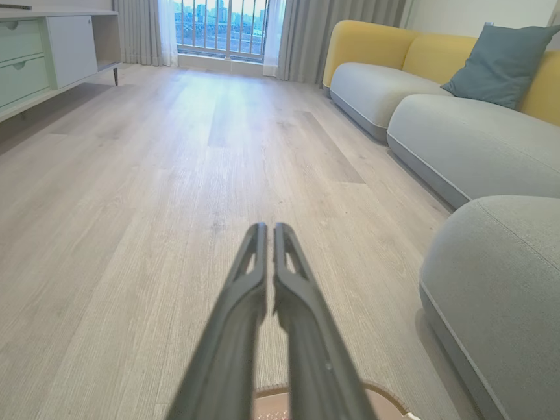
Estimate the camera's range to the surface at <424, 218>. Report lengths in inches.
It's 47.6 in away.
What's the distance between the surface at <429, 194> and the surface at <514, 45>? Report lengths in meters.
They're about 0.935 m apart.
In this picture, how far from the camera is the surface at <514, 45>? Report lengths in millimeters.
It's about 1530 mm away.
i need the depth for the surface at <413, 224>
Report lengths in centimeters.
That's 115.5 cm.
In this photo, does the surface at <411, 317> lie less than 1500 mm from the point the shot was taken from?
yes
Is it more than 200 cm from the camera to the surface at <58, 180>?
no
